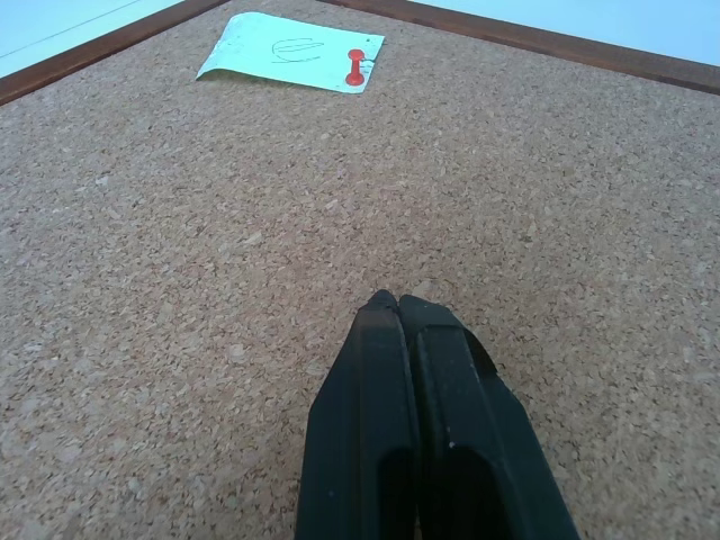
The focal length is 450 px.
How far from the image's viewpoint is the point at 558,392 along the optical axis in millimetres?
96

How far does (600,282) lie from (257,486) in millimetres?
95

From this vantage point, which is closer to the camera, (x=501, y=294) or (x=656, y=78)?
(x=501, y=294)

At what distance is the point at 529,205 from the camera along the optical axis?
13.2 cm

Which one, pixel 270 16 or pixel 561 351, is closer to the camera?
pixel 561 351

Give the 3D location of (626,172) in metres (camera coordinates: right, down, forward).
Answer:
(0.084, -0.032, 0.141)

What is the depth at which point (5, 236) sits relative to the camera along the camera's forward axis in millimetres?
130

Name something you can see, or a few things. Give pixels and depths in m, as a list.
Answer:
- red pushpin [354, 68]: 0.188 m
- green note [296, 51]: 0.198 m

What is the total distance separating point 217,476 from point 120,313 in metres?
0.051

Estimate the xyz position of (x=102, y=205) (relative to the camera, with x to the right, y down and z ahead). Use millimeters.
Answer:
(-81, -21, 138)

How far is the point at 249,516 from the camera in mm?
82

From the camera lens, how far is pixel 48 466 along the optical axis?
8.8 cm

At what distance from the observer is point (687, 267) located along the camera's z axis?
116 millimetres

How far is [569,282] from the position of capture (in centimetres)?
11.4

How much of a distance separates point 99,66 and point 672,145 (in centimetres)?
23.4

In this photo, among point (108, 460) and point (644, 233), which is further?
point (644, 233)

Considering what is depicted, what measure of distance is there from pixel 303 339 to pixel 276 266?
0.080ft

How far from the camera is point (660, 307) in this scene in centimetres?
10.8
